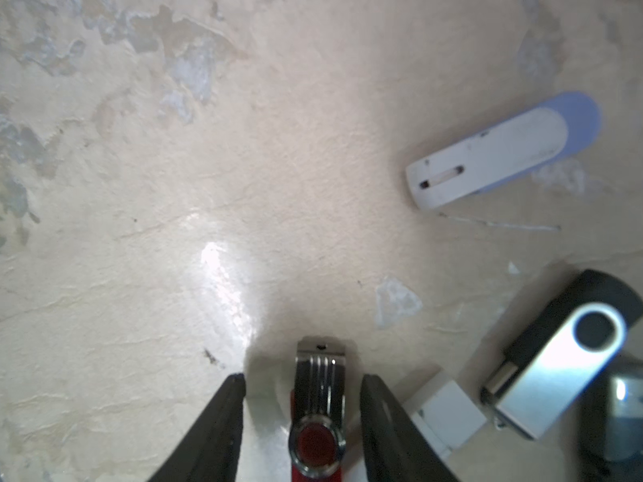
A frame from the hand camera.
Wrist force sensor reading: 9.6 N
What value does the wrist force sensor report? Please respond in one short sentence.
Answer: The wrist force sensor reports 9.6 N.
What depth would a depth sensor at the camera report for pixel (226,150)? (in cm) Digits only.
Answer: 10.0
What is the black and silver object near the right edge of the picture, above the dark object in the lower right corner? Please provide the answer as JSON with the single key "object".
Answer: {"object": "USB flash drive"}
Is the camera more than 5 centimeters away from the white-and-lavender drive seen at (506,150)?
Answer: yes
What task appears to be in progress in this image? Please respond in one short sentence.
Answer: The gripper appears to be picking up or putting down one of several small items on a worn surface.
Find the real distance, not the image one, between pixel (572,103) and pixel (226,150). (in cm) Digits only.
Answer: 11.7
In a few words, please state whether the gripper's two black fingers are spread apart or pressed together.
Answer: Spread apart
